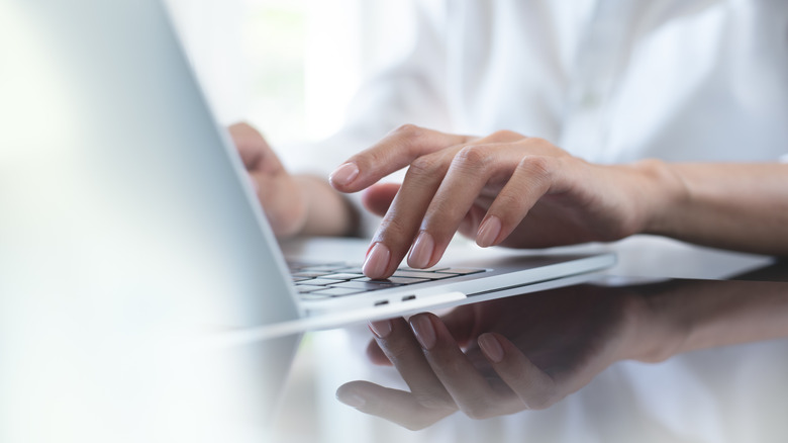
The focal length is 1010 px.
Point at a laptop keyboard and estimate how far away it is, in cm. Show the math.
Location: (357, 280)
Edges: (294, 282), (484, 270)
Apparent span = sqrt((484 - 294)**2 + (282 - 270)**2) = 190 px
Actual span ~ 12.5 cm
Depth = focal length * actual span / apparent span = 1010 * 12.5 / 190 = 66.4 cm
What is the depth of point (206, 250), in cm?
50.6
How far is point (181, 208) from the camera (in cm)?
49.3
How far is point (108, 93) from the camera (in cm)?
46.5
